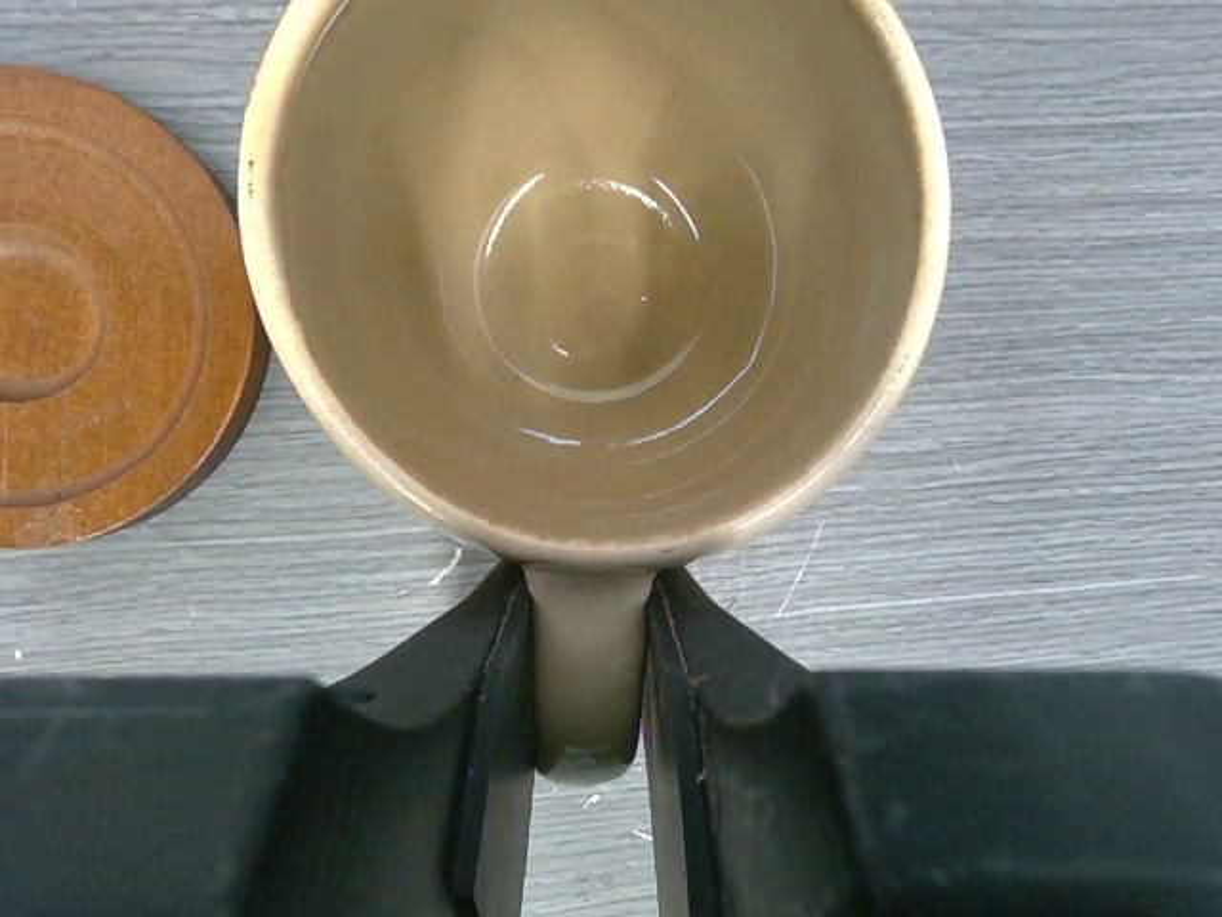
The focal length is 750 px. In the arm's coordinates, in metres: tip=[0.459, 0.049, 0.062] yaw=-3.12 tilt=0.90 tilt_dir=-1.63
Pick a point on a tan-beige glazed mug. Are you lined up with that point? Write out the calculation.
Tan-beige glazed mug: at (594, 268)
Spot straight below the gripper: (589, 556)
Error right in the image ≈ 0.003 m
Error up in the image ≈ 0.063 m
Image right, in the arm's axes = (cos(yaw), sin(yaw)) = (cos(-3.12), sin(-3.12)) = (-1.000, -0.022)
Image up, in the arm's axes = (-sin(yaw), cos(yaw)) = (0.022, -1.000)
Move = error right * image right + error up * image up = 0.003 * (-1.000, -0.022) + 0.063 * (0.022, -1.000) = (-0.002, -0.063) m
Goal = tip + move = (0.459, 0.049) + (-0.002, -0.063) = (0.457, -0.014) m
Length of the move = sqrt((-0.002)^2 + (-0.063)^2) = 0.063 m
Lined up (within 0.02 m)? 0.063 >= 0.02, so no
